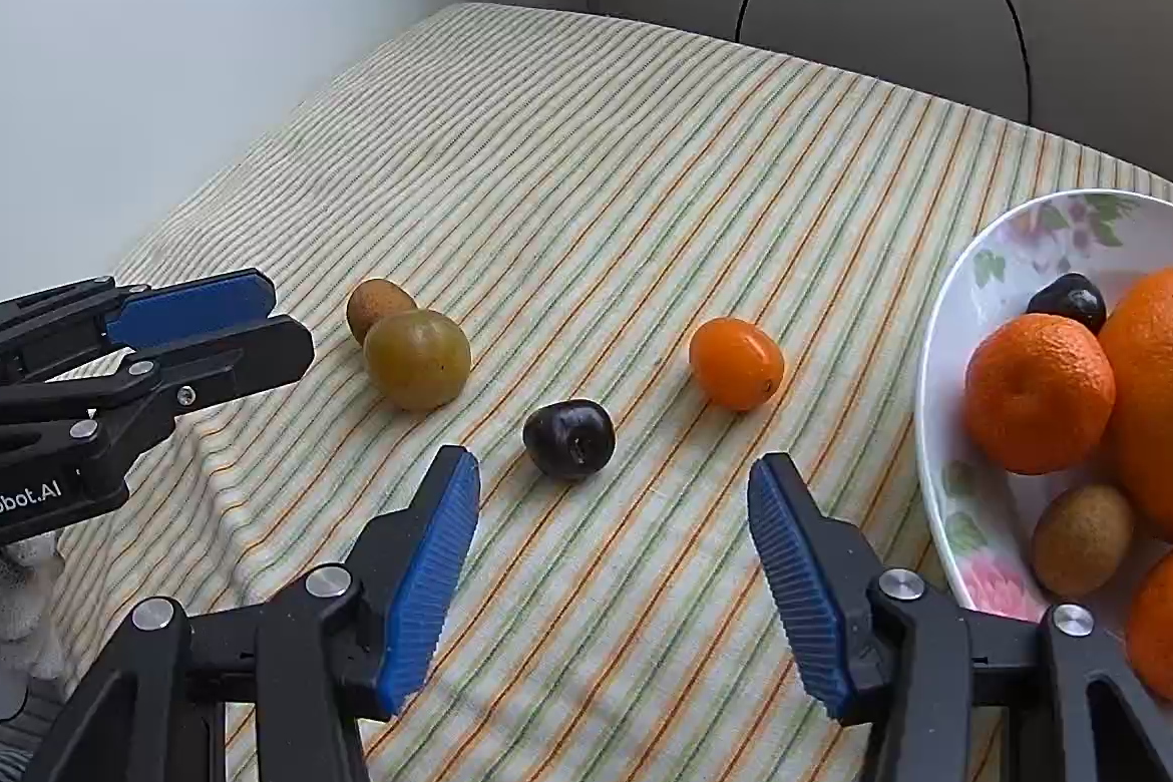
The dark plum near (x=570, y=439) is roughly 24 mm across.
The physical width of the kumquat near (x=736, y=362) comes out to 25 mm.
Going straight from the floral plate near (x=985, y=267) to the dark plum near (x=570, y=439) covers 124 mm.
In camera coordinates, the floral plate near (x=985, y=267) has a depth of 150 mm.
